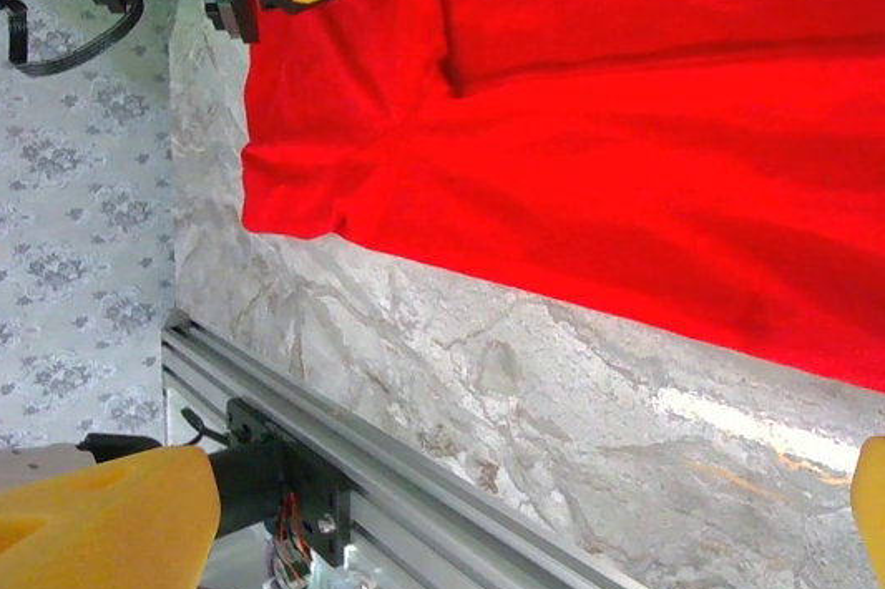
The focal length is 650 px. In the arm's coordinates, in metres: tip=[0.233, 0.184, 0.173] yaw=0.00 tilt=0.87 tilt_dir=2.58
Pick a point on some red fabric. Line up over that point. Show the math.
Red fabric: at (716, 87)
Where the gripper would land: (884, 326)
Gap right in the picture ≈ -0.053 m
Gap up in the picture ≈ 0.082 m
Picture right, in the arm's axes = (cos(yaw), sin(yaw)) = (cos(0.00), sin(0.00)) = (1.000, 0.000)
Picture up, in the arm's axes = (-sin(yaw), cos(yaw)) = (0.000, 1.000)
Move = gap right × picture right + gap up × picture up = -0.053 × (1.000, 0.000) + 0.082 × (0.000, 1.000) = (-0.053, 0.082) m
New position = tip + move = (0.233, 0.184) + (-0.053, 0.082) = (0.180, 0.266) m
Length of the move = √((-0.053)² + 0.082²) = 0.098 m
Lined up to begin with (within 0.02 m)? 0.098 ≥ 0.02, so no
